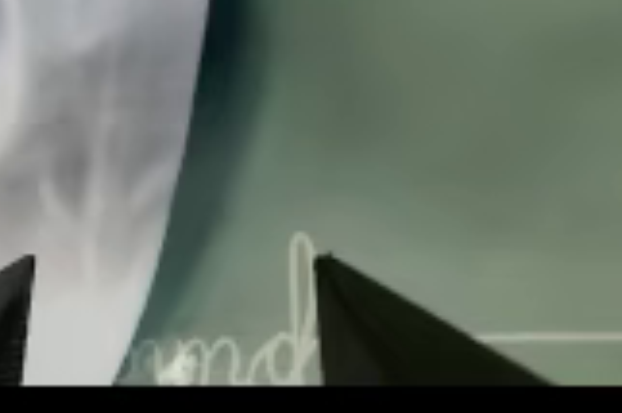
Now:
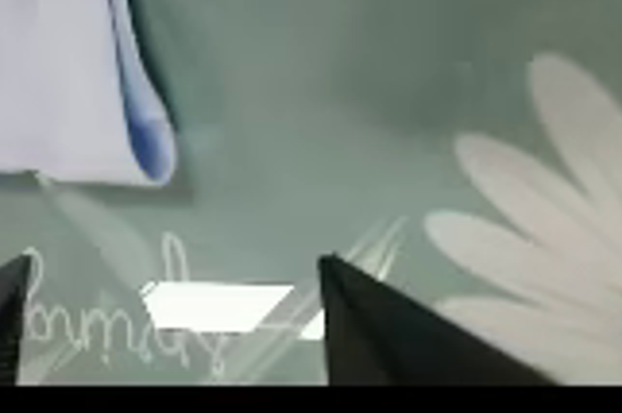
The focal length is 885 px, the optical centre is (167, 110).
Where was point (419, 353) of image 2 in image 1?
on the gripper
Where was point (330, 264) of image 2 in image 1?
on the gripper
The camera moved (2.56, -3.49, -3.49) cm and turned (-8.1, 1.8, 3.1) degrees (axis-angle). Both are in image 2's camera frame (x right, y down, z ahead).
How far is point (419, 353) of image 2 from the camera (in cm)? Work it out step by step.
In image 1: it moves with the camera, so can't triangulate
Depth ≈ 14.3 cm
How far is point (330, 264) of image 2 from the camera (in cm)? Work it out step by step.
In image 1: it moves with the camera, so can't triangulate
Depth ≈ 18.9 cm
